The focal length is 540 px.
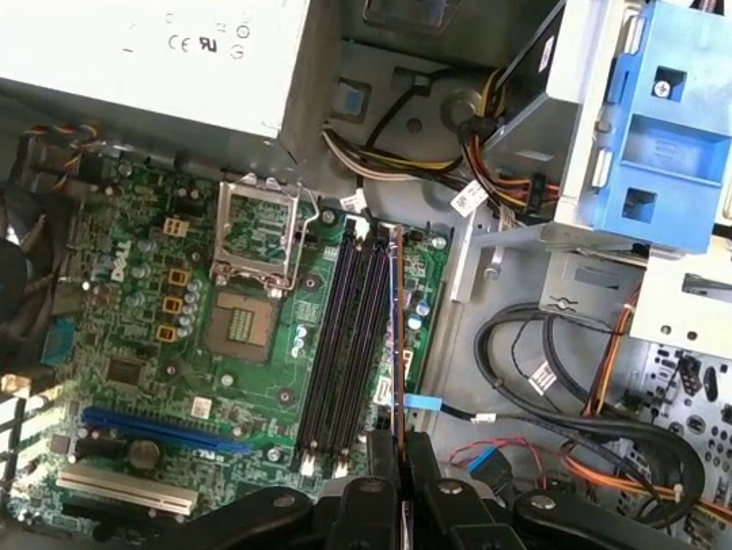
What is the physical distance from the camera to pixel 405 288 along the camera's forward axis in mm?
341

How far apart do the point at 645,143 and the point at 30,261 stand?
0.923 feet

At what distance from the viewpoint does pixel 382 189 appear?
1.146ft

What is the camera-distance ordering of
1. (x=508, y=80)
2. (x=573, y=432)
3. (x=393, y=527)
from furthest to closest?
(x=573, y=432)
(x=508, y=80)
(x=393, y=527)

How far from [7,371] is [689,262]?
0.313 m

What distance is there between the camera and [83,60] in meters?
0.197

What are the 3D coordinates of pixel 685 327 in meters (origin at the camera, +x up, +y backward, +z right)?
(-0.020, -0.199, 0.119)

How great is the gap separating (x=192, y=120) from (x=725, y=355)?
21.7 cm

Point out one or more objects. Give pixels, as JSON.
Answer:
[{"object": "ram", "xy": [395, 319]}]

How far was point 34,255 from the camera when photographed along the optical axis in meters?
0.268

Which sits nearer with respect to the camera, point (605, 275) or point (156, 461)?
point (605, 275)

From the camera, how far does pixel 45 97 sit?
217mm

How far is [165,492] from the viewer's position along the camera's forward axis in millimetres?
335

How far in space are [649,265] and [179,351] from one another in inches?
10.72

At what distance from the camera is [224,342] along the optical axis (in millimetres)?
340

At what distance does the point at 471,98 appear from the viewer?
34.7cm

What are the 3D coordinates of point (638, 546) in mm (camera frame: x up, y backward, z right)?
(-47, -92, 47)

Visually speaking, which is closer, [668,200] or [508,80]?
[668,200]
